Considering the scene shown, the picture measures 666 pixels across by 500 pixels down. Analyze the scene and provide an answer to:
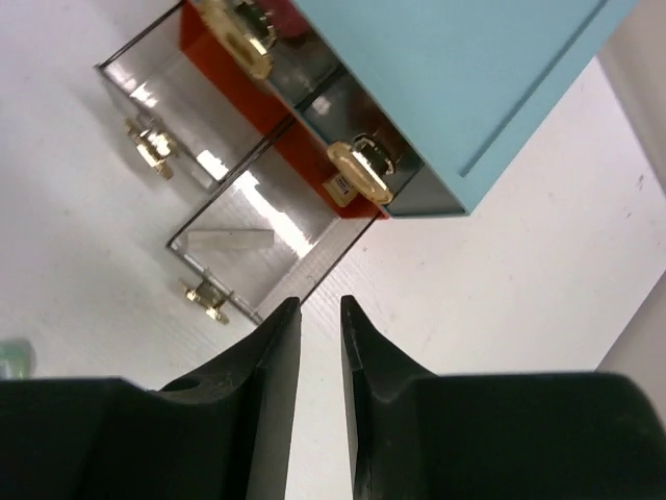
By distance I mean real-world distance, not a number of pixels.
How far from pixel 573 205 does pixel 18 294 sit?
0.469 meters

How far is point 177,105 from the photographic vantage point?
0.270 metres

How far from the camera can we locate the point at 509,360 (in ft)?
1.279

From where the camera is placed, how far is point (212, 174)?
0.281 meters

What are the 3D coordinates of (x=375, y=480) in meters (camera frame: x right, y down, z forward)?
(0.007, 0.038, 0.068)

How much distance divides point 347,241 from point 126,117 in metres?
0.171

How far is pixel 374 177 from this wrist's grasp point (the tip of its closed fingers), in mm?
71

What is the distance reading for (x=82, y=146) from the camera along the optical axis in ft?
0.824

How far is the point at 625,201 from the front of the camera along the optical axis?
0.442 m

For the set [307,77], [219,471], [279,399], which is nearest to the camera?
[219,471]

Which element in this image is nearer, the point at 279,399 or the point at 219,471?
the point at 219,471

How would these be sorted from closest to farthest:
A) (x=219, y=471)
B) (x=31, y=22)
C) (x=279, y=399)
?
(x=219, y=471)
(x=279, y=399)
(x=31, y=22)

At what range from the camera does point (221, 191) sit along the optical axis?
0.929ft

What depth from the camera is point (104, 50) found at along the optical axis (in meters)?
0.253

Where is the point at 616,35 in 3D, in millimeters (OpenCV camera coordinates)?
(289, -223, 418)

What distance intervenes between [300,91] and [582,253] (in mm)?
359

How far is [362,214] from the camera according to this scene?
0.282 meters

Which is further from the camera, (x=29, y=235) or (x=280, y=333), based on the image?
(x=29, y=235)

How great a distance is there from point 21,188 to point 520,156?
39.0 cm

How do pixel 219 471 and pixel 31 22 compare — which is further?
pixel 31 22

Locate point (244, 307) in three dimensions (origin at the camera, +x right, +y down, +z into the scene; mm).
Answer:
(-64, 38, 287)

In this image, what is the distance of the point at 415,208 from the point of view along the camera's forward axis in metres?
0.215

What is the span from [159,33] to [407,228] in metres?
0.225

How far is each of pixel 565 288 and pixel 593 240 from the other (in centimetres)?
6.2

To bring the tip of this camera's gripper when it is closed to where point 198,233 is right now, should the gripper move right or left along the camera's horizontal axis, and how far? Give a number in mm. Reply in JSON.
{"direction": "left", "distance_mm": 88}

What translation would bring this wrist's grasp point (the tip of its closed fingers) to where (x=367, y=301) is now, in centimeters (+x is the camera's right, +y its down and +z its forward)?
(3.1, 2.0, 18.1)

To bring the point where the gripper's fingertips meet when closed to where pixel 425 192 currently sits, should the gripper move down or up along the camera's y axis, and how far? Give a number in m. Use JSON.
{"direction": "up", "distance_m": 0.048}
